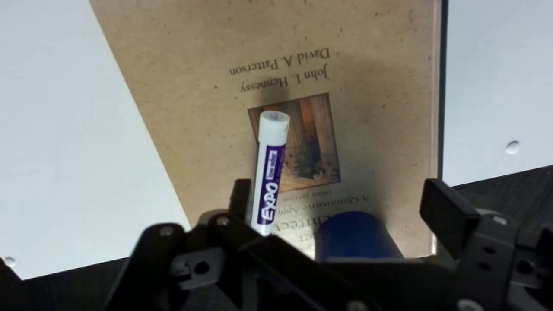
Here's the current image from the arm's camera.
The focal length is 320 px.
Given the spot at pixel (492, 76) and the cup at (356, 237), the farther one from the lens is the spot at pixel (492, 76).
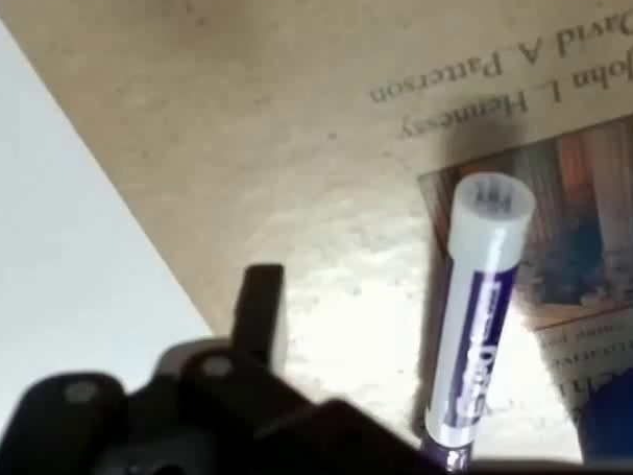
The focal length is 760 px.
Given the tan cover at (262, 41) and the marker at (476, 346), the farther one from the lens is the marker.
